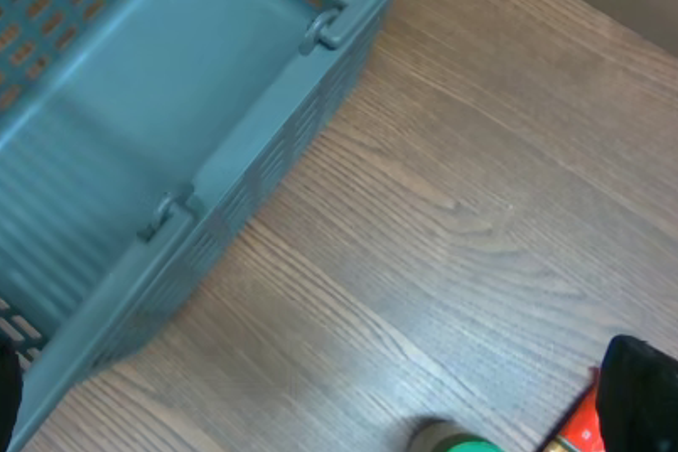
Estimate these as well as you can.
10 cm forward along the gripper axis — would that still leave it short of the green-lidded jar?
yes
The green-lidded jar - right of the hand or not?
yes
